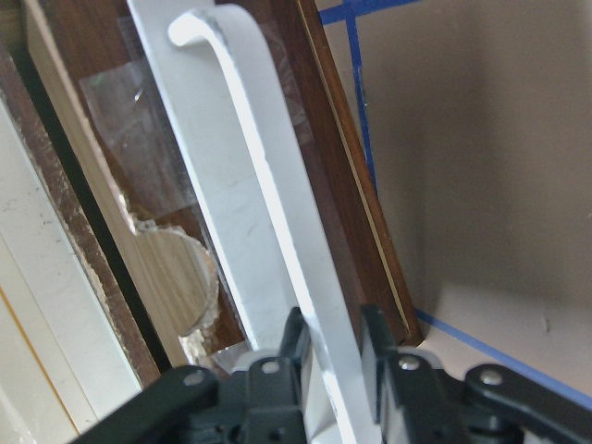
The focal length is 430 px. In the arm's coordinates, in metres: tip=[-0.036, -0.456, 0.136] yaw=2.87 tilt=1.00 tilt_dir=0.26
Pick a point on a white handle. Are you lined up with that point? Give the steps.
White handle: at (269, 203)
Going straight down, the gripper lands at: (547, 192)
Gap right in the image ≈ -0.014 m
Gap up in the image ≈ 0.053 m (measured in the arm's xy plane; from this camera angle, the point appears below the landing spot)
Image right, in the arm's axes = (cos(yaw), sin(yaw)) = (cos(2.87), sin(2.87)) = (-0.963, 0.268)
Image up, in the arm's axes = (-sin(yaw), cos(yaw)) = (-0.268, -0.963)
Move = gap right × image right + gap up × image up = -0.014 × (-0.963, 0.268) + 0.053 × (-0.268, -0.963) = (-0.001, -0.055) m
Target = tip + move = (-0.036, -0.456) + (-0.001, -0.055) = (-0.037, -0.511) m
Distance to move = √((-0.001)² + (-0.055)²) = 0.055 m
Lined up (within 0.02 m)? 0.055 ≥ 0.02, so no
